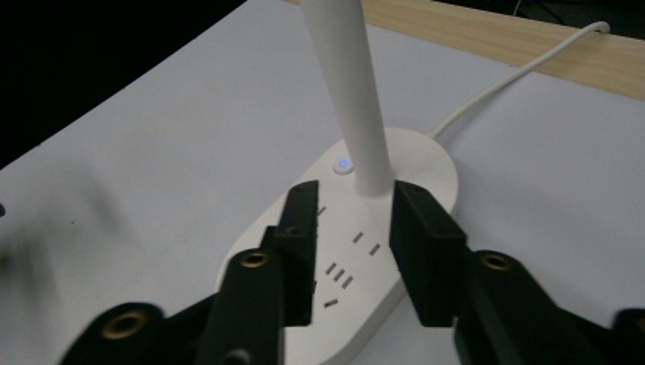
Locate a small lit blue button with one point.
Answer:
(344, 163)

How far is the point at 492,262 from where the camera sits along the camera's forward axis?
0.071 metres

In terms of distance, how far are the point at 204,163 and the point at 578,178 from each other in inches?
11.84

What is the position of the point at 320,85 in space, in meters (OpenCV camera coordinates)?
(-0.002, -0.099, 0.340)

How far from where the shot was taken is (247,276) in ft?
0.214

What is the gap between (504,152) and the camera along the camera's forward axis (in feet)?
0.778

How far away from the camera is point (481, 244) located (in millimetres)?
205

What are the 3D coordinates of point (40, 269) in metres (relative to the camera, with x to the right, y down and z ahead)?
(-0.258, 0.080, 0.300)

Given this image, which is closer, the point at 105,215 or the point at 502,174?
the point at 502,174

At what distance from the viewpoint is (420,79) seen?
0.303 meters

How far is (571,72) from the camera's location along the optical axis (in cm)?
26.5

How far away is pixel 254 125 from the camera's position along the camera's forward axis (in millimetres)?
333

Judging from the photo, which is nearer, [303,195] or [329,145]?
[303,195]

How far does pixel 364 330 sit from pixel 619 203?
17.0 centimetres

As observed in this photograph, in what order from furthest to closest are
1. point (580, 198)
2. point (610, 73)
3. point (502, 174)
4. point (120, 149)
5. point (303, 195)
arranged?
point (120, 149) → point (610, 73) → point (502, 174) → point (580, 198) → point (303, 195)

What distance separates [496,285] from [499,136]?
0.216 m

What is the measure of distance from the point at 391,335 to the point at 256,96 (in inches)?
10.77

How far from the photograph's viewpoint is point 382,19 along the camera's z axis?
1.306 ft
